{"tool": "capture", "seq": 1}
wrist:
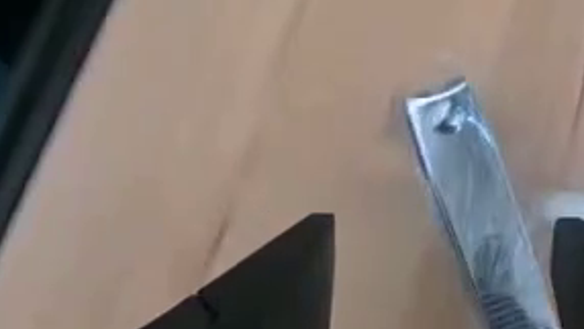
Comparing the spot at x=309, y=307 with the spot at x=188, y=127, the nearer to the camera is the spot at x=309, y=307.
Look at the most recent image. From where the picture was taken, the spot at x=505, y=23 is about 14.2 cm away.
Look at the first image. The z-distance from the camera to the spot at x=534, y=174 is 13.4 cm.
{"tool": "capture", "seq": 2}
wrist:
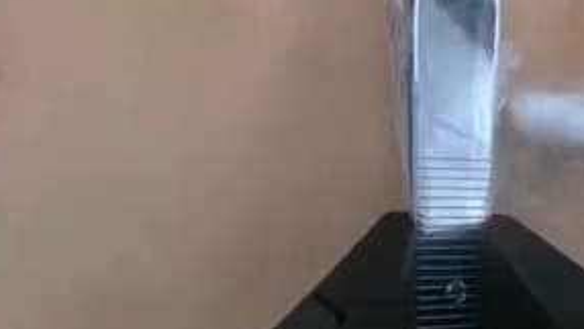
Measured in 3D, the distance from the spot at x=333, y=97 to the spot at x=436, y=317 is 4.2 cm.
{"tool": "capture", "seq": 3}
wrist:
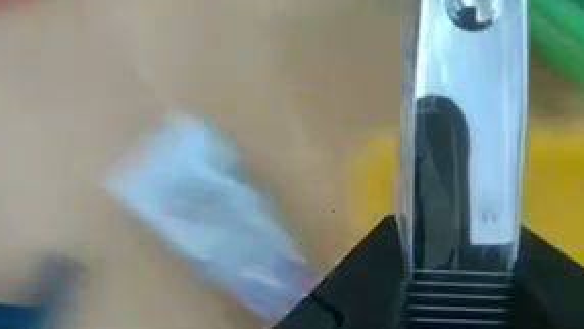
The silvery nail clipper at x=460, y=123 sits 7.9 cm from the camera.
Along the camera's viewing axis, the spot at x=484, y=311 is 8.0 cm out.
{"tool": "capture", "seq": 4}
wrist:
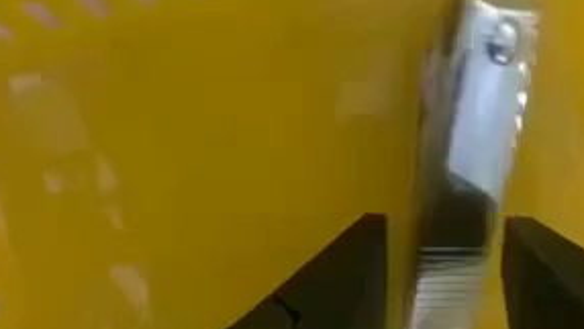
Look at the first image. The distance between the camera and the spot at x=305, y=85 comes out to 15.6 cm.
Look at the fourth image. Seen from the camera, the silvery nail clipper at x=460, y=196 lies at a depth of 10.2 cm.
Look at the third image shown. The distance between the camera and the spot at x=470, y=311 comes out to 8.0 cm.
